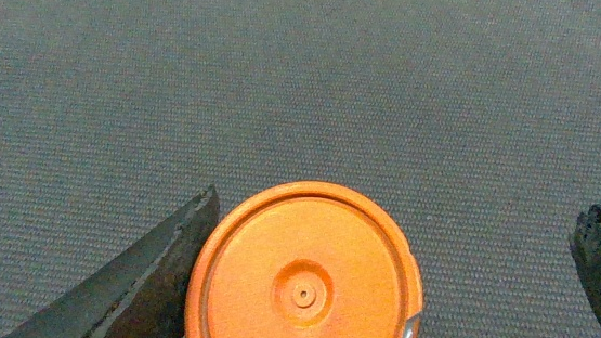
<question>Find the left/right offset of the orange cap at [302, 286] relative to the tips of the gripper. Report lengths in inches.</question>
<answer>It's 0.7 in left.</answer>
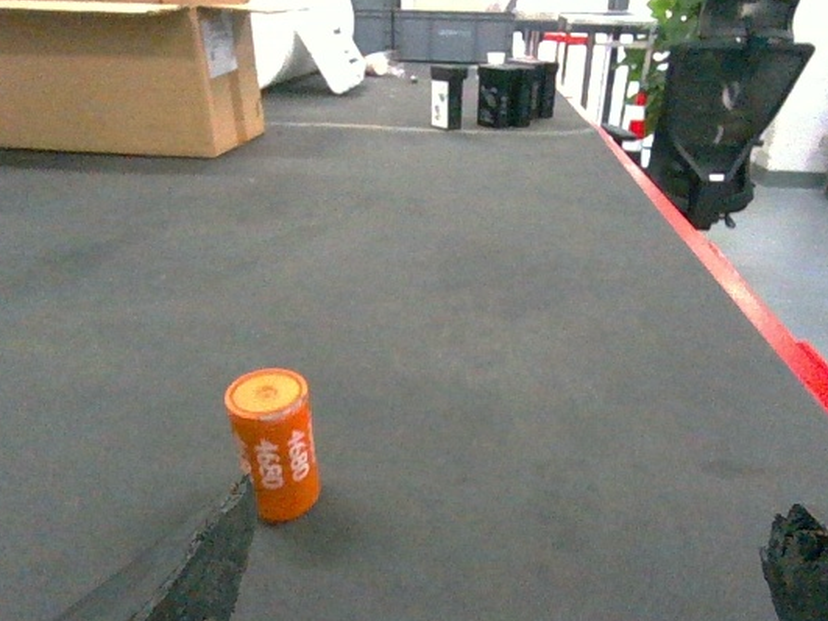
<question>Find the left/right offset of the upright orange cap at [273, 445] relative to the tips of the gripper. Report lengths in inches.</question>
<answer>It's 4.0 in left.</answer>
